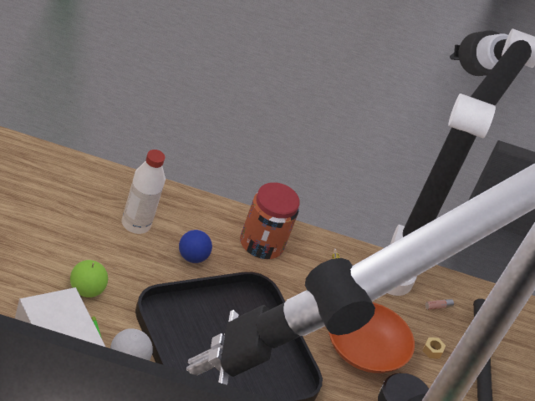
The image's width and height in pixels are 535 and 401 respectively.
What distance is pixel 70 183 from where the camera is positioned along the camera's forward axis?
2915mm

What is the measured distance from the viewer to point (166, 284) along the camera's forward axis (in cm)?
277.7

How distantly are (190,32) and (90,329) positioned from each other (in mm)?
2136

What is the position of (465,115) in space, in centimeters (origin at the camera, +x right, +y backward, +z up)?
(30.8, -261.6, 13.2)

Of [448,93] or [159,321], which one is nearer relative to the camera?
[159,321]

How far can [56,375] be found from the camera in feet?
6.681

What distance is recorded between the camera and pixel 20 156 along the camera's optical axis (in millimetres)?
2928

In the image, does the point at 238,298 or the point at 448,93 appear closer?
the point at 238,298

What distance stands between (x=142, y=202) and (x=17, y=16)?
1.793 meters

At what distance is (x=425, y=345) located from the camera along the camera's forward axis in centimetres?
284.7

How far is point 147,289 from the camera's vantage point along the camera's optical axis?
2.759 meters

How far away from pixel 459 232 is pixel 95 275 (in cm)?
79.3

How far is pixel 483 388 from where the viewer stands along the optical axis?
2795mm

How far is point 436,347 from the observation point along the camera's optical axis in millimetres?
2862

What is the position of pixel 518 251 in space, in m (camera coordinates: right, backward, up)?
(0.349, -2.335, -0.070)

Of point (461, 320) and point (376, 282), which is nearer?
point (376, 282)

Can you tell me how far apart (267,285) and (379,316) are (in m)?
0.198

